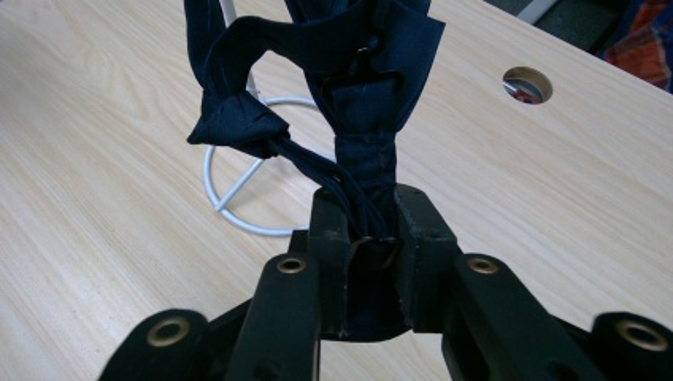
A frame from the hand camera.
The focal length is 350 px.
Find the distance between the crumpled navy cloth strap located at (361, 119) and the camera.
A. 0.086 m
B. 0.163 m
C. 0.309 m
A.

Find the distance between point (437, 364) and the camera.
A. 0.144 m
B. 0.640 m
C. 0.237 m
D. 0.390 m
C.

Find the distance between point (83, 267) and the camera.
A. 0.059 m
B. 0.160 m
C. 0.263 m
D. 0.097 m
C.

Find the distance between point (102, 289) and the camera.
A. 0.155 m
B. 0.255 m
B.

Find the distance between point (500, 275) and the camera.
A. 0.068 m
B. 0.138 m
A.

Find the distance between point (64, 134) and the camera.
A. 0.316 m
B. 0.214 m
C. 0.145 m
A.

